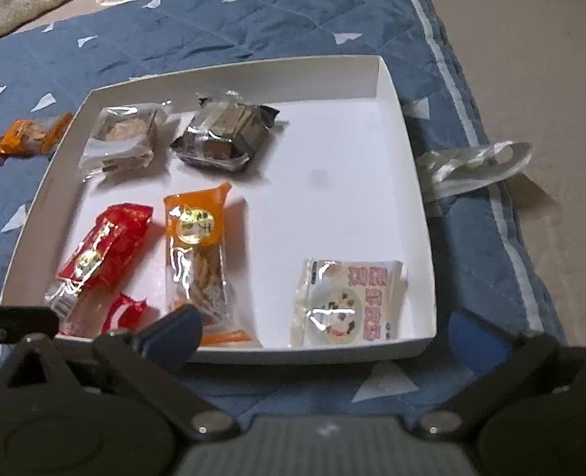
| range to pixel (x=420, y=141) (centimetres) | 33.6 |
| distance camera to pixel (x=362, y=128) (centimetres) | 35.0 |
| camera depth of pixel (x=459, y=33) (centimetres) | 45.2 |
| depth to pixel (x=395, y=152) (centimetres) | 30.3 |
